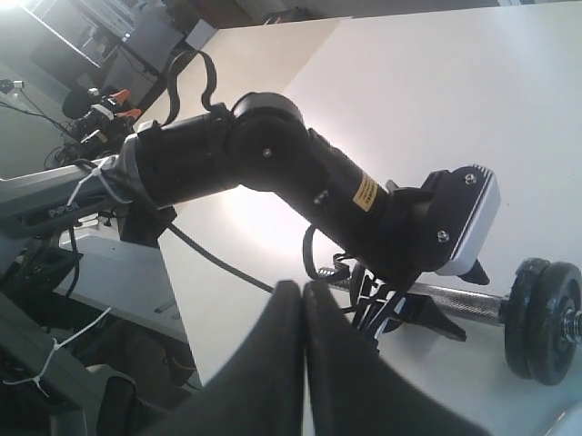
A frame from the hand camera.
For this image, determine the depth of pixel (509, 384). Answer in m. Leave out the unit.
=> 0.390
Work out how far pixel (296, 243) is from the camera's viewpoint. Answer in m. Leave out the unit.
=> 0.722
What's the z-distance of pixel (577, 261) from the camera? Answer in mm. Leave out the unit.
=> 416
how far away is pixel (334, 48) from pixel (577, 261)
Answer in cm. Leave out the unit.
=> 85.1
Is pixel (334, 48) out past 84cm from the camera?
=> yes
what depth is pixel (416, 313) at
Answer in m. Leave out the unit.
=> 0.379
